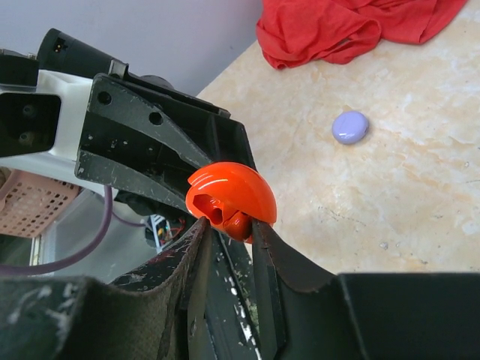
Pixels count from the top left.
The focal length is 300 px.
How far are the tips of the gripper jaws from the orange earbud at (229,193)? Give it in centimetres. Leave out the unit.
2.1

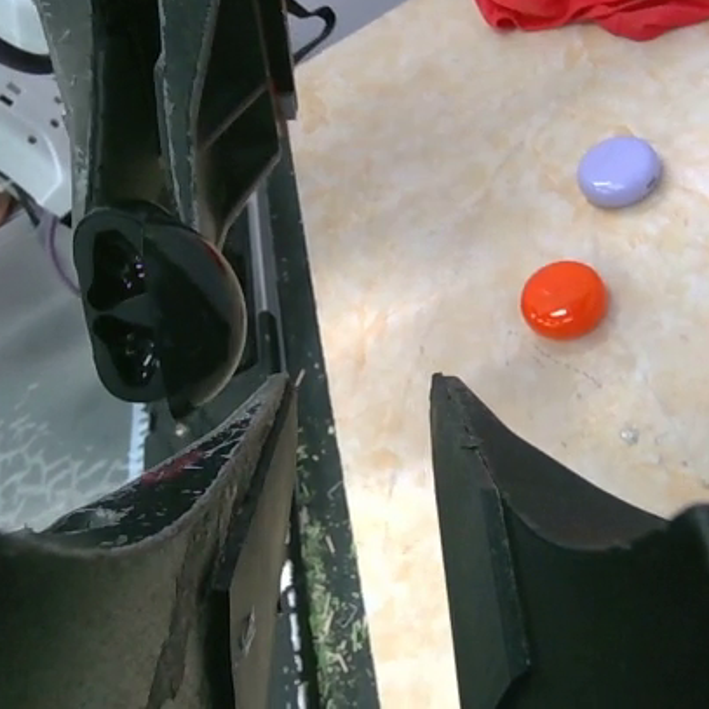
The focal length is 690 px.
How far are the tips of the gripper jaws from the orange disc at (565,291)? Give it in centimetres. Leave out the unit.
26.2

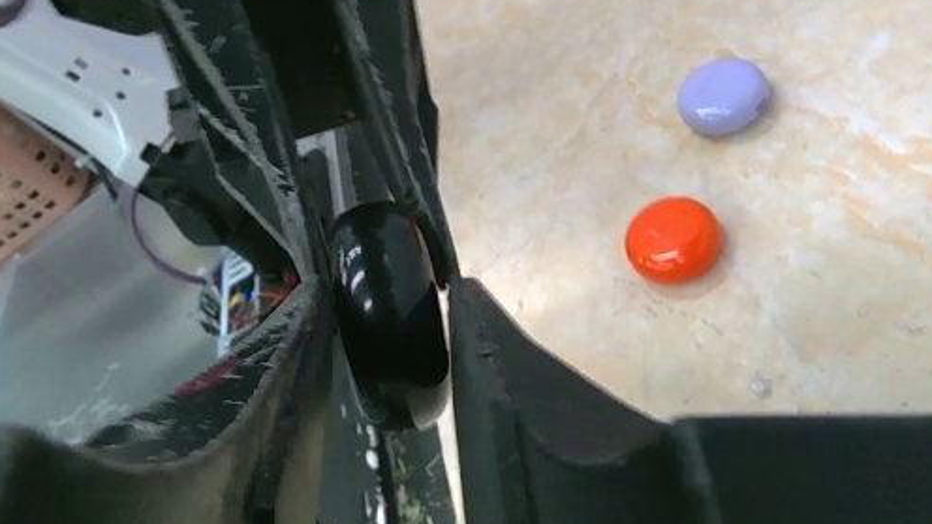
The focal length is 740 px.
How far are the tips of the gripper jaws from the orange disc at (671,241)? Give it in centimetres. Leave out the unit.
26.3

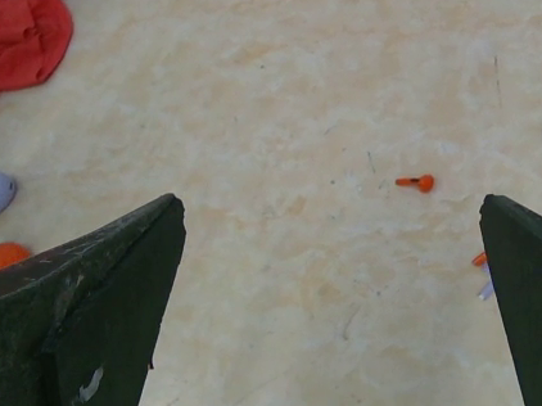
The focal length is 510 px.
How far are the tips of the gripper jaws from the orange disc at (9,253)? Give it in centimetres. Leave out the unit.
43.2

